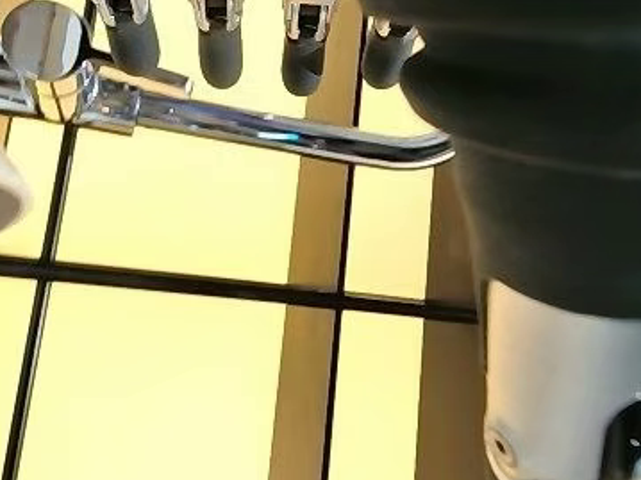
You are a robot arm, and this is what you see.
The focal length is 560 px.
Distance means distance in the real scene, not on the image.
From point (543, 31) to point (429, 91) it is 0.6 inches.
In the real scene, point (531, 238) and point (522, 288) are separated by 0.3 inches, point to point.
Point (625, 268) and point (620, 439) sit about 1.0 inches from each other.
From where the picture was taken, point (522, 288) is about 3.0 inches away.
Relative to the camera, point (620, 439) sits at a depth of 3.1 inches.
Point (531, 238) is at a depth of 2.8 inches.
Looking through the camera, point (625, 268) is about 2.7 inches away.
